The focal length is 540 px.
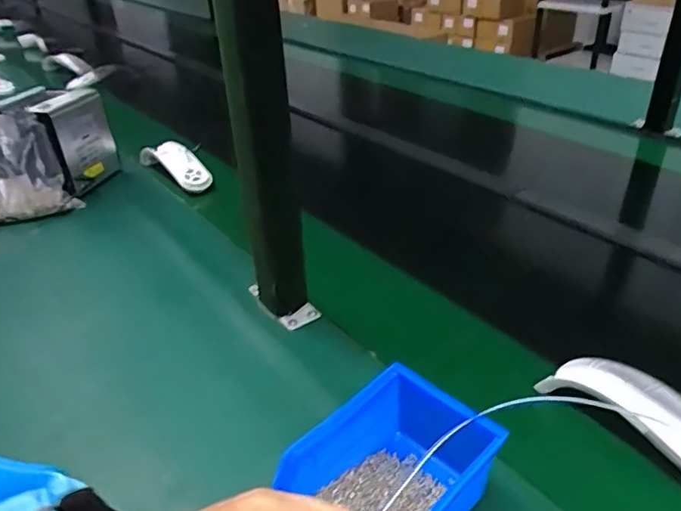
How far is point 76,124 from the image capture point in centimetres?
83.3

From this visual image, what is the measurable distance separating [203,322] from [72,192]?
0.329 m

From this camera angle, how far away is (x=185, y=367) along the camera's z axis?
0.711 meters

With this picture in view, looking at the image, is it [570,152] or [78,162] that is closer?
[78,162]

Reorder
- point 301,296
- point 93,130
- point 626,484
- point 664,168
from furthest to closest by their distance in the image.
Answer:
point 664,168, point 93,130, point 301,296, point 626,484

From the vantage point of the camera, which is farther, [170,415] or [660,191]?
[660,191]

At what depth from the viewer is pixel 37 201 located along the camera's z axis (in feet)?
2.626

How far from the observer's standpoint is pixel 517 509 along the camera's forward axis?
1.272ft

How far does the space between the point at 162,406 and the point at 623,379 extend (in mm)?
567

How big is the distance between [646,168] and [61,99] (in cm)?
108.1

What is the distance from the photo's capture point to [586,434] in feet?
1.447

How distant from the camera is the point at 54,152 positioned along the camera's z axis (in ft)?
2.732

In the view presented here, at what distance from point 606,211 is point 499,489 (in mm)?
926

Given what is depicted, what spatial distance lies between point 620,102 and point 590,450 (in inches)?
78.17

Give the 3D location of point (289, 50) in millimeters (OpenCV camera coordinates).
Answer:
(-190, -769, 2039)

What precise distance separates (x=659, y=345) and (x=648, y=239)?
0.731 feet

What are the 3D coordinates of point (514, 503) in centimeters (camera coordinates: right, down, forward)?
(12.8, 18.2, 39.0)

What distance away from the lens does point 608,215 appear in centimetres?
114.9

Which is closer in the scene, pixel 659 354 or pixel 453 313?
pixel 453 313

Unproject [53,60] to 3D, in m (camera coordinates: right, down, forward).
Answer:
(-0.756, -0.514, 1.472)

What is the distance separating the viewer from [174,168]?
0.945 metres

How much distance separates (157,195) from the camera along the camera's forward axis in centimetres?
87.1

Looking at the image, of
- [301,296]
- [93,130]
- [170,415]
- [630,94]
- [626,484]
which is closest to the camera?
[626,484]
